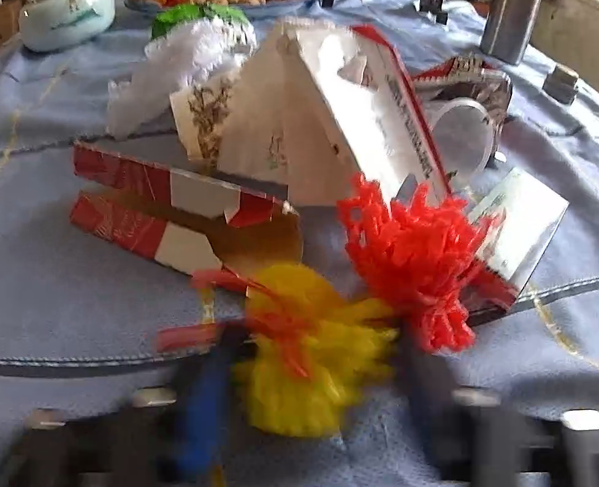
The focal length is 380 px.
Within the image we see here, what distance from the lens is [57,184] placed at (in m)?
0.188

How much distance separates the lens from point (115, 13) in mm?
418

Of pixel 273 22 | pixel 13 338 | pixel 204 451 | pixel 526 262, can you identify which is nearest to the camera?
pixel 204 451

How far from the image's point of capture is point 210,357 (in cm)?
9.4

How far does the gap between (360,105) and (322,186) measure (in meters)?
0.042

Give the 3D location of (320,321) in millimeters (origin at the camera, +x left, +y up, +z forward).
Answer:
(-6, -22, 104)

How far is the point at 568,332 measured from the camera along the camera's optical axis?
0.145m

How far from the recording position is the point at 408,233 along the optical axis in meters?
0.100

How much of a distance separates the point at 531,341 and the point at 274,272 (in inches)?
4.71

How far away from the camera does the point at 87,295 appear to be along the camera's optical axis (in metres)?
0.142

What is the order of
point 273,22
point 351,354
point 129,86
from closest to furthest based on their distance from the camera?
point 351,354
point 129,86
point 273,22

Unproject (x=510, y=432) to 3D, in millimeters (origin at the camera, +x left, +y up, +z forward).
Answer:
(-43, -40, 62)

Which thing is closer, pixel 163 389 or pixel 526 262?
pixel 163 389

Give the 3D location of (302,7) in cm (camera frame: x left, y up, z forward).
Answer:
(-0.1, 35.1, 48.4)

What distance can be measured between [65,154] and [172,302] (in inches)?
5.76

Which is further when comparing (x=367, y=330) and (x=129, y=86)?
(x=129, y=86)

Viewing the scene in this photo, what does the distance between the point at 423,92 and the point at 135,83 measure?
18.4cm

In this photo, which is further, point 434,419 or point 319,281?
point 319,281

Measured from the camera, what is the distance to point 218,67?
211 mm

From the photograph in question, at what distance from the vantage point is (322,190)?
0.542 feet

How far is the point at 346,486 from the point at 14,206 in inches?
8.52

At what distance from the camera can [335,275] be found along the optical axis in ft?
0.531

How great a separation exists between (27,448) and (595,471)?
0.114 metres
